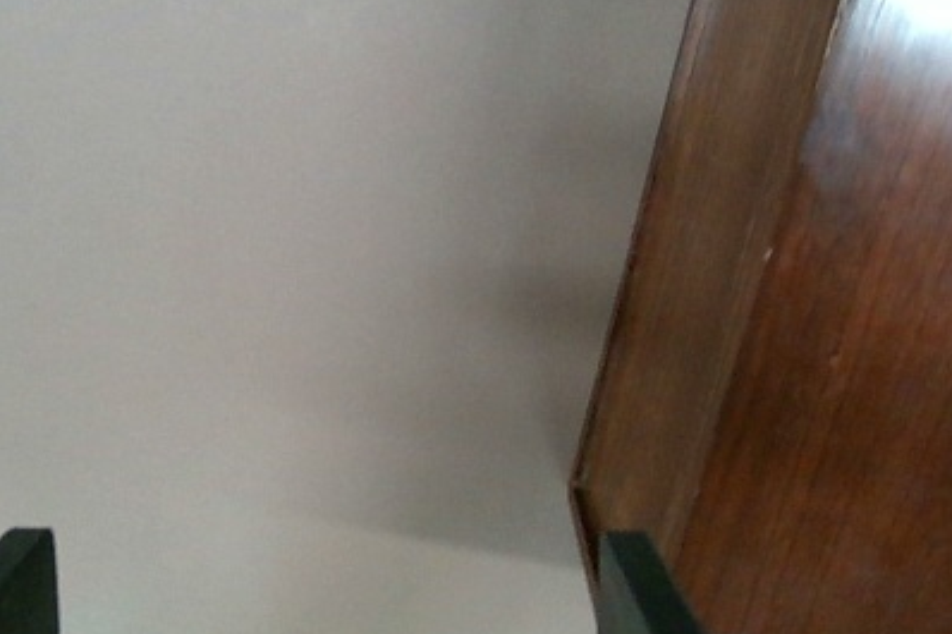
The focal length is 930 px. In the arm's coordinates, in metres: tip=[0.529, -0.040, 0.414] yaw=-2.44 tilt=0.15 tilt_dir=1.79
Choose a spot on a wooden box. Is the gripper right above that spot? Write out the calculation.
Wooden box: pixel (869, 400)
Going straight down, the gripper lands at: (416, 180)
Gap right in the picture ≈ 0.188 m
Gap up in the picture ≈ -0.056 m
Picture right, in the arm's axes = (cos(yaw), sin(yaw)) = (cos(-2.44), sin(-2.44)) = (-0.764, -0.645)
Picture up, in the arm's axes = (-sin(yaw), cos(yaw)) = (0.645, -0.764)
Move = gap right × picture right + gap up × picture up = 0.188 × (-0.764, -0.645) + (-0.056) × (0.645, -0.764) = (-0.180, -0.078) m
New position = tip + move = (0.529, -0.040) + (-0.180, -0.078) = (0.349, -0.118) m
Length of the move = √((-0.180)² + (-0.078)²) = 0.196 m
Lined up (within 0.02 m)? 0.196 ≥ 0.02, so no
